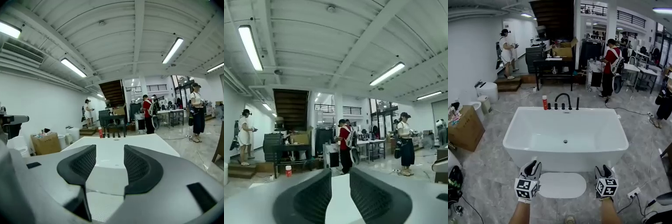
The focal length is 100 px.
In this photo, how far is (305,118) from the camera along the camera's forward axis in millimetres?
4353

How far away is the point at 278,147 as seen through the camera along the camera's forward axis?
85.68 inches

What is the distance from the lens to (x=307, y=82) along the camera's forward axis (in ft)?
10.665

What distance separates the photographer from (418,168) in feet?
6.717

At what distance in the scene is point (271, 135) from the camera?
267.3cm

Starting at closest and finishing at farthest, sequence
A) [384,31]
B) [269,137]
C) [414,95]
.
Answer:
[384,31] < [269,137] < [414,95]

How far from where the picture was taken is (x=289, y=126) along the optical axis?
4141 millimetres

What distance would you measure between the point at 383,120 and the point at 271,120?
596.0 centimetres

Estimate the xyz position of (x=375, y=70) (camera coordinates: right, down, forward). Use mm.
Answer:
(1135, -1220, 2743)

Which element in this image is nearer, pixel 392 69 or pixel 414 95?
pixel 392 69

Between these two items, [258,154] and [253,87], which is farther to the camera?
[258,154]

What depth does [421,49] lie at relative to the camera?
1.722 m

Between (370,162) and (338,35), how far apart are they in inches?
149.86

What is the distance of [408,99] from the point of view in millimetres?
4684

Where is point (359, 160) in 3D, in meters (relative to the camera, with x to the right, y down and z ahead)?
(0.610, 1.267, 2.406)

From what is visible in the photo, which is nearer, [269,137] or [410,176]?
[410,176]

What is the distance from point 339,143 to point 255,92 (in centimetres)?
329.9

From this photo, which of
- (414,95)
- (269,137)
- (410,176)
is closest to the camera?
(410,176)

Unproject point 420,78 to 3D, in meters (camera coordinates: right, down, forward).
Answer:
(2.940, -1.235, 2.876)

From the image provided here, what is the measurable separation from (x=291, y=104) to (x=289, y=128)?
1.035 metres

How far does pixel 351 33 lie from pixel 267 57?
189.2 cm

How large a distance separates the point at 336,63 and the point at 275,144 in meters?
2.817

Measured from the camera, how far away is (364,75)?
10.014 ft
